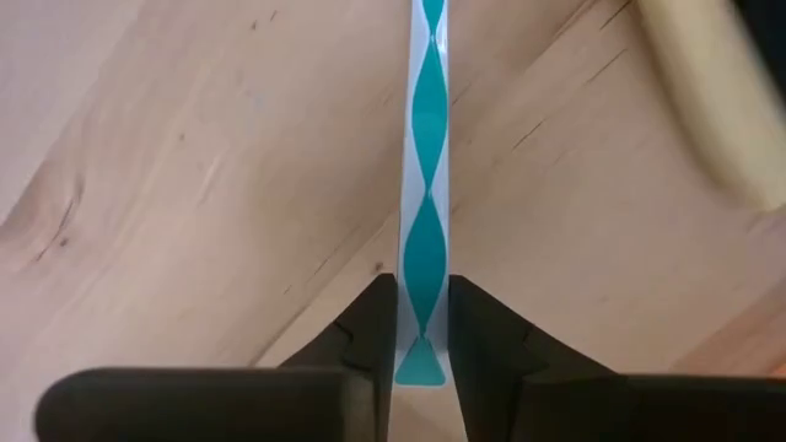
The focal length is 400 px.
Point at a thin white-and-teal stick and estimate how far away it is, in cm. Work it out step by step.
Position in the image: (423, 184)
Edge pixels: (401, 192), (448, 194)
Span in the image = √((448 − 401)² + (194 − 192)²) = 47 px
Actual span ≈ 1.1 cm
Distance = focal length × actual span / span in the image = 400 × 1.1 / 47 = 9.4 cm
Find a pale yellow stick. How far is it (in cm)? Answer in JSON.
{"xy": [711, 100], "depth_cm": 11.6}
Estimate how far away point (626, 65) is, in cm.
11.5
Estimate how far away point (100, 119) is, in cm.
12.0
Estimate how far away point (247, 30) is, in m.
0.113
